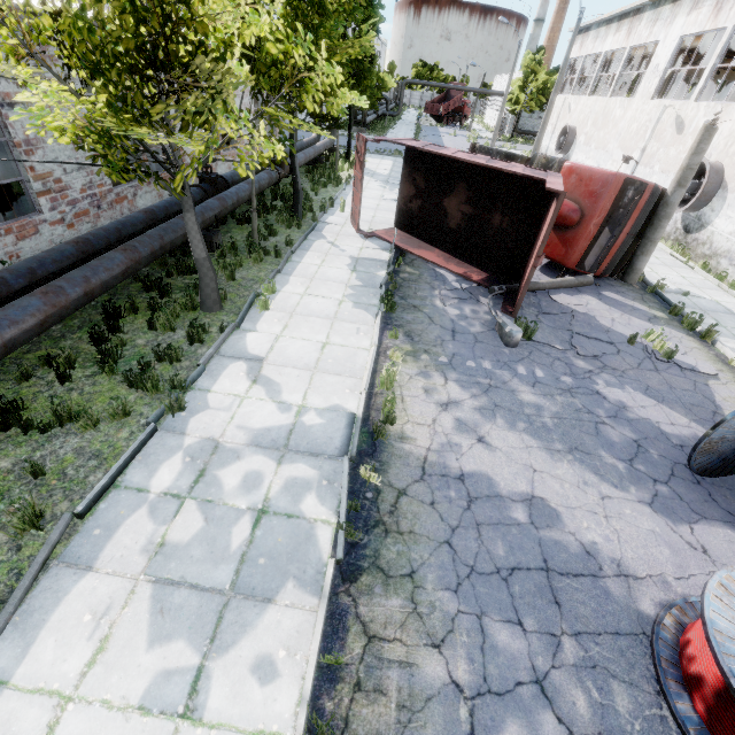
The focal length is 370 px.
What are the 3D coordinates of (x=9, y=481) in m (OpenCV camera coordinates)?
(-4.61, 1.47, 4.74)

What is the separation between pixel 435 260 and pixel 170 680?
11.6 m

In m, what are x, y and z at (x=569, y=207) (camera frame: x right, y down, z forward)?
(6.14, -4.88, 11.20)

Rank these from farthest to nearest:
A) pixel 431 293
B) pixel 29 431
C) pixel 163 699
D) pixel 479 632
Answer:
pixel 431 293
pixel 29 431
pixel 479 632
pixel 163 699

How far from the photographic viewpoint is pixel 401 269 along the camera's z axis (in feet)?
38.0

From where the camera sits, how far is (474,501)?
5.25 metres

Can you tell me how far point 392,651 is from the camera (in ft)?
12.3

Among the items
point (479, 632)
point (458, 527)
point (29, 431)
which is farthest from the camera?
point (29, 431)

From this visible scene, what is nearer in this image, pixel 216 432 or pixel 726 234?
pixel 216 432

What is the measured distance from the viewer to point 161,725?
3.17 meters

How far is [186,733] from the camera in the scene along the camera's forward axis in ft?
10.3

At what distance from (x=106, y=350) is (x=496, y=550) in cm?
715

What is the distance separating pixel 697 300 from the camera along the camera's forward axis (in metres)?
12.2

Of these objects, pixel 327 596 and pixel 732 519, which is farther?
pixel 732 519

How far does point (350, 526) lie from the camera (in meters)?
4.44

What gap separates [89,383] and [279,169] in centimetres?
1272

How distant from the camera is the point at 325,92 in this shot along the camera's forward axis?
626 cm

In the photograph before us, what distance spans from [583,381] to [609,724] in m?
5.81

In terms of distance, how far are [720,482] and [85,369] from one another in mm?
10949

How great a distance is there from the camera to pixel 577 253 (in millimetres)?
11570

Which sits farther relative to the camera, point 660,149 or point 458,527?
point 660,149

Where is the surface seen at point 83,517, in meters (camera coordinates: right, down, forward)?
(-3.45, 1.82, 4.46)

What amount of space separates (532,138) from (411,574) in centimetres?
6840
